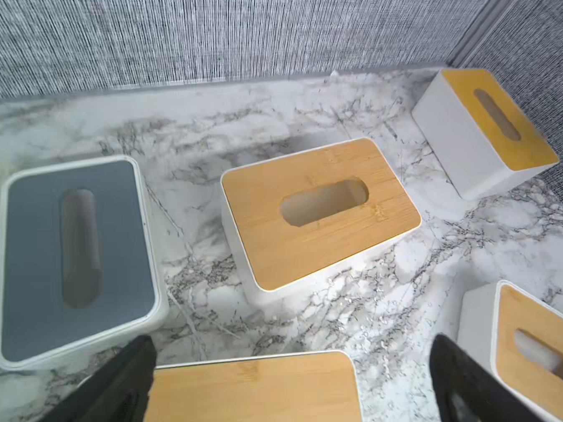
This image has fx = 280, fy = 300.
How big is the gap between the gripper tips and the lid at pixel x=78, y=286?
0.246 meters

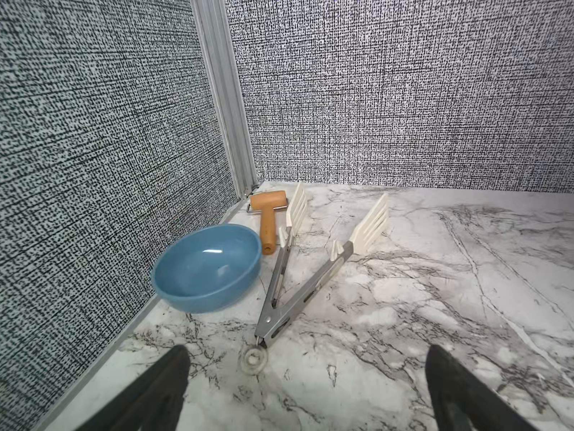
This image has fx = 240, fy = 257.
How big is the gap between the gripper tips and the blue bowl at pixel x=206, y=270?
0.224 meters

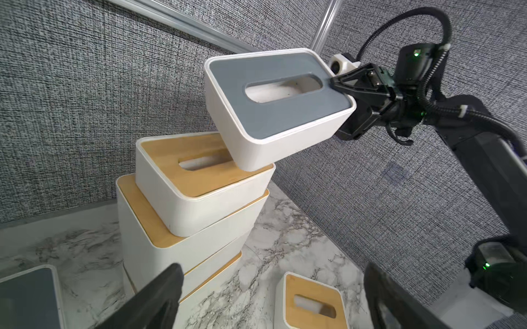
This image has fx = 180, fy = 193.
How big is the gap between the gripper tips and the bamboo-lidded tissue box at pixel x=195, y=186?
0.143 meters

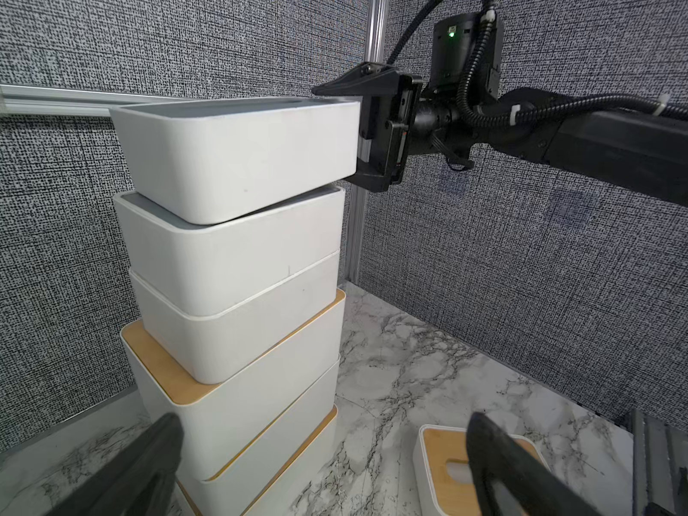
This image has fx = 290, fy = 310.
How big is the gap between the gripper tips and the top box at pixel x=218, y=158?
0.150 meters

